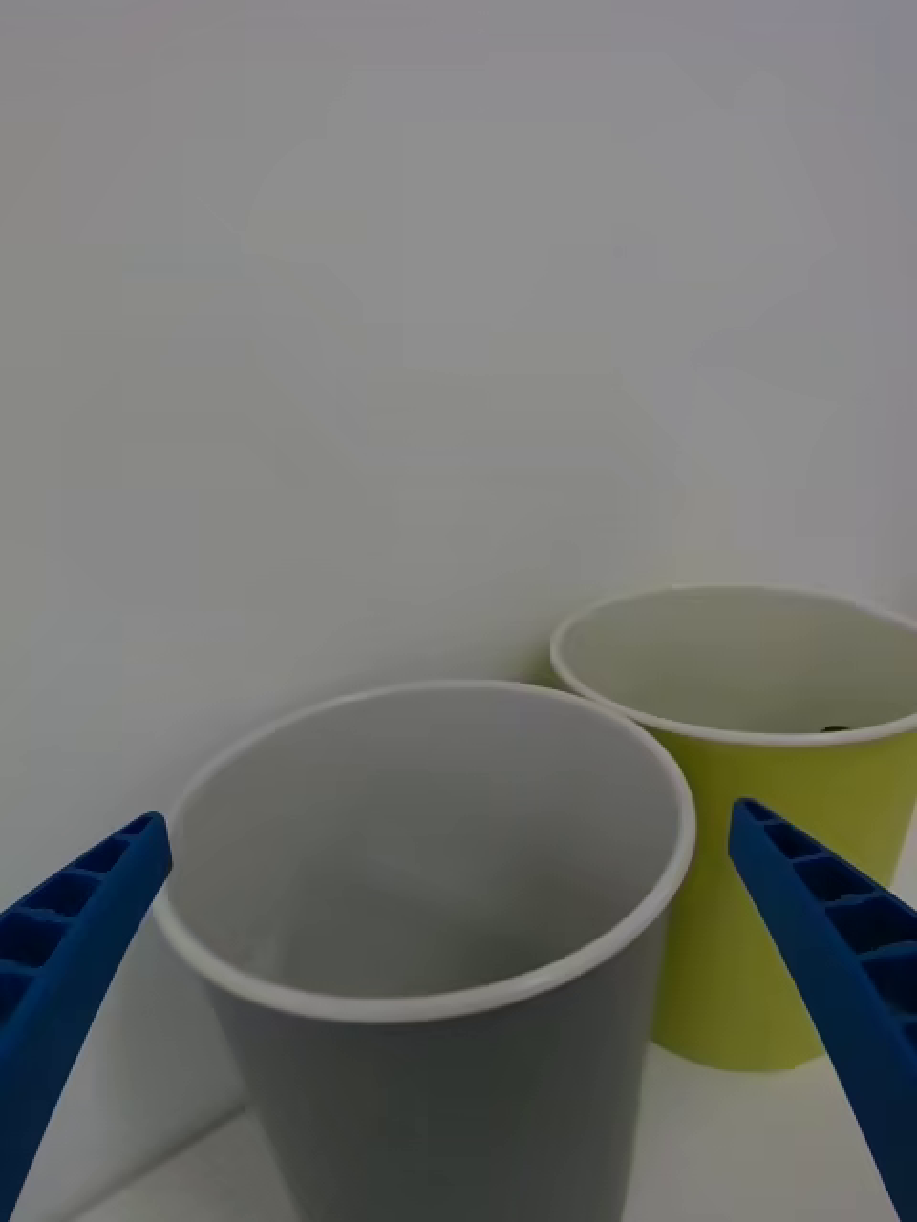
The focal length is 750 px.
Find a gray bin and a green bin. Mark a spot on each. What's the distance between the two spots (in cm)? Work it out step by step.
Gray bin: at (430, 915), depth ≈ 40.4 cm
Green bin: at (738, 921), depth ≈ 37.4 cm
Difference across the image ≈ 15.5 cm
Depth difference = 40.4 − 37.4 = 3.0 cm
Distance = √(difference across the image² + depth difference²) = √(15.5² + 3.0²) = 15.8 cm
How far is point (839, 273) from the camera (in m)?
0.541
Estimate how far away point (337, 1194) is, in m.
0.266
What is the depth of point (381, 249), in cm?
35.6
